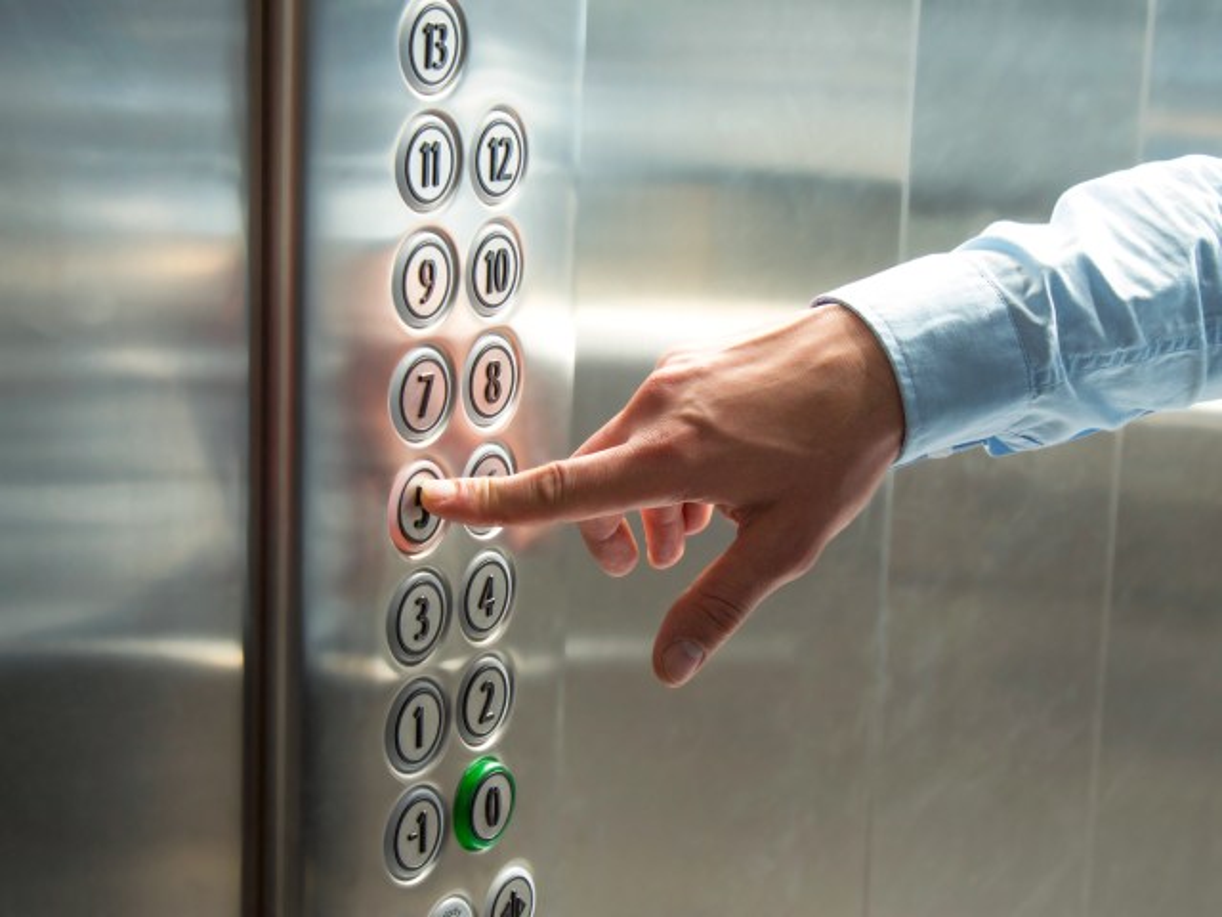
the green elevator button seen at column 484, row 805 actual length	3.5 cm.
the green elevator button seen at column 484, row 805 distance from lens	87.7 cm.
